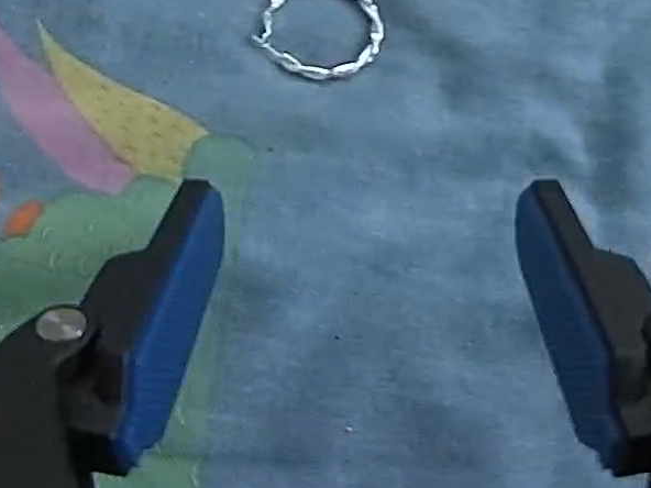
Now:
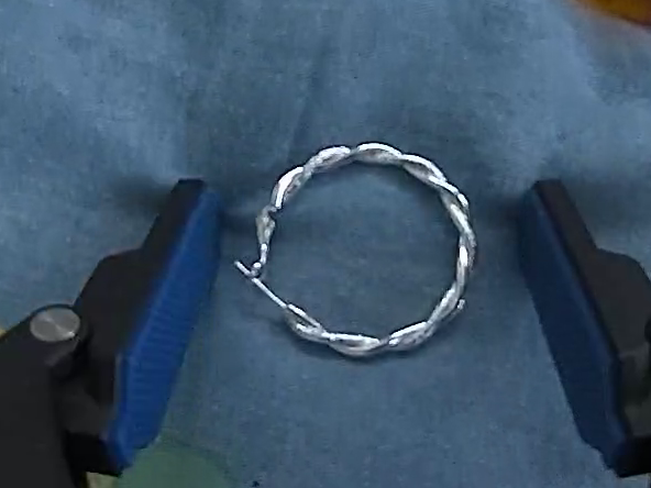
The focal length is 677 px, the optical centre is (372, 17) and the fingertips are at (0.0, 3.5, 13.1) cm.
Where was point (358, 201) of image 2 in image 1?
[316, 5]
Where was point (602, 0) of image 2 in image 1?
out of view
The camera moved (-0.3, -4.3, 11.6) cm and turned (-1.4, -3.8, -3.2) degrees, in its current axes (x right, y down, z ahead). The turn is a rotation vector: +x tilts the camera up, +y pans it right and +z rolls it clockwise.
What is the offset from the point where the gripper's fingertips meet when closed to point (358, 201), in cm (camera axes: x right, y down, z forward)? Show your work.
Match in image 1: (316, 5)
Lens distortion: small
Corrected for the turn = (316, 5) rotated by (1.4, 3.8, 3.2) degrees = (362, -13)
Shift in y = -13 − 201 = -214 px
Pixels from centre = -13 − 17 = -30 px
Depth = (focal length × move down − pixels from centre × move ahead) ÷ shift = (677 × (-4.3) − (-30) × 11.6) ÷ (-214) = (-2911.1 − (-348)) ÷ (-214) = -2563.1 ÷ (-214) = 12.0 cm
Right of the camera = (x − centre x) × depth ÷ focal length = (358 − 372) × 12.0 ÷ 677 = -0.2 cm
Down from the camera = (y − centre y) × depth ÷ focal length = (201 − 17) × 12.0 ÷ 677 = 3.3 cm
From the fingertips = (right, down, depth) − fingertips = (-0.2, 3.3, 12.0) − (0.0, 3.5, 13.1) = (-0.2, -0.2, -1.1) cm
Between the fingers? yes
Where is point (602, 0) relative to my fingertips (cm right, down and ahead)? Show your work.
Match in image 1: out of view, so can't triangulate
Estimated depth ≈ 14.1 cm
Right of the camera ≈ 5.0 cm
Down from the camera ≈ -0.4 cm
From the fingertips = (right, down, depth) − fingertips = (5.0, -0.4, 14.1) − (0.0, 3.5, 13.1) = (5.0, -3.9, 1.0) cm
Between the fingers? no
